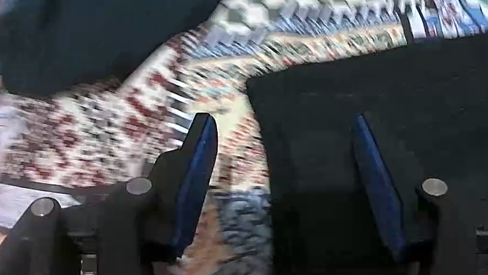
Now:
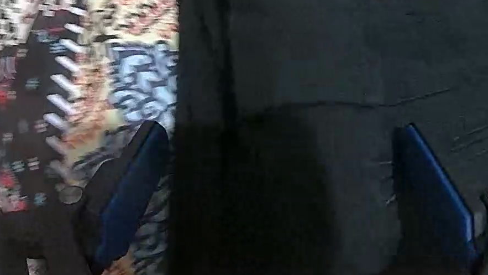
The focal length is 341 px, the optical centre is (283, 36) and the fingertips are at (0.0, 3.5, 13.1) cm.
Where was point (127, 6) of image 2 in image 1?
[223, 159]
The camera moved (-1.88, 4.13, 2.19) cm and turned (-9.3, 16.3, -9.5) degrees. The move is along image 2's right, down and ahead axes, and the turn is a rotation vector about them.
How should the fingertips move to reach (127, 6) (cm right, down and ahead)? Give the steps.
Same point in image 1: (223, 159)
Lens distortion: too large to triangulate
Depth ≈ 13.9 cm
Right of the camera ≈ -6.9 cm
Down from the camera ≈ -1.3 cm
From the fingertips = (right, down, depth) - fingertips = (-6.9, -1.3, 13.9) - (0.0, 3.5, 13.1) = (-6.9, -4.8, 0.8) cm
If I closed now, would that point be between the fingertips? no
